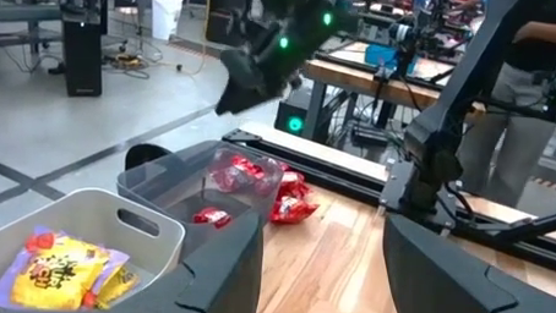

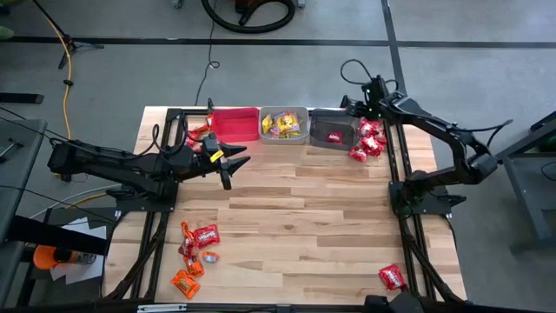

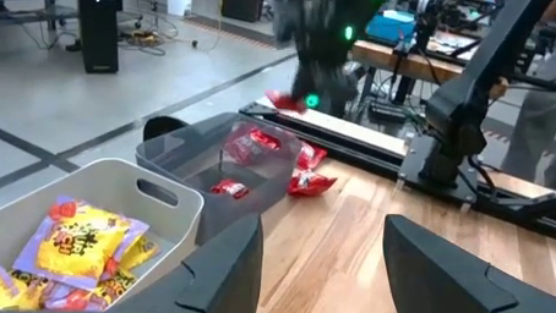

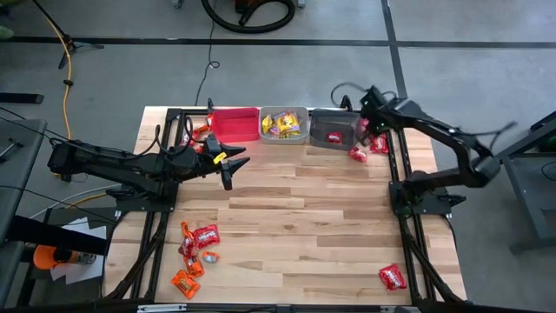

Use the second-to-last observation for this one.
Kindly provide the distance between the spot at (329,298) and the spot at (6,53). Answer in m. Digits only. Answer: 3.76
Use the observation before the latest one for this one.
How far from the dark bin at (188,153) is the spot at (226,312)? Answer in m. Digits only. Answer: 0.55
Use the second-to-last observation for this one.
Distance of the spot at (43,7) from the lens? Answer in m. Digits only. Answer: 3.57
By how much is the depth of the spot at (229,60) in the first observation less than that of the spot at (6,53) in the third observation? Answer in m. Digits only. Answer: 2.81
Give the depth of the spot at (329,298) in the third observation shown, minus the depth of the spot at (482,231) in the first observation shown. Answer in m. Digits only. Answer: -0.20
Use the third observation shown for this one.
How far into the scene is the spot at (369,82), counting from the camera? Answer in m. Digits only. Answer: 2.76
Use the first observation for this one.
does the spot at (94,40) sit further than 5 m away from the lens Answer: No
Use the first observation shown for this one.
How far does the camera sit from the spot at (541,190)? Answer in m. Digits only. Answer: 3.00
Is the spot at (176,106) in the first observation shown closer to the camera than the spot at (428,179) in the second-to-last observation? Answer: No
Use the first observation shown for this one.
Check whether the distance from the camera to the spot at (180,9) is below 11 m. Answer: Yes
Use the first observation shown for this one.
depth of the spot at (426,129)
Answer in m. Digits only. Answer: 0.60
